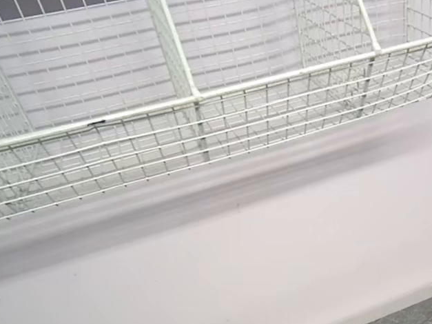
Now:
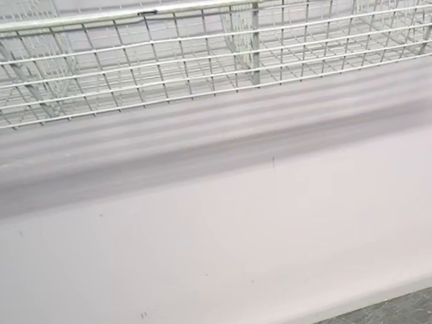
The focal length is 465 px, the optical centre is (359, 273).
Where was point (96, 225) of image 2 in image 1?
[71, 284]
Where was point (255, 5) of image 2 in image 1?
[196, 103]
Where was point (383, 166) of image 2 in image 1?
[344, 202]
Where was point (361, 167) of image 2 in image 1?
[323, 206]
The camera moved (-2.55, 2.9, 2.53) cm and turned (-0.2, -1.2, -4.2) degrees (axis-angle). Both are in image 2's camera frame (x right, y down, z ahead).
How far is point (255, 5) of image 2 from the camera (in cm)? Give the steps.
Match in image 1: (196, 103)
Lens distortion: small, but non-square pixels can throw off triangulation
Depth ≈ 22.1 cm
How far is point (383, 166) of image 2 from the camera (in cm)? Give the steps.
Match in image 1: (344, 202)
Lens distortion: small, but non-square pixels can throw off triangulation
Depth ≈ 48.7 cm
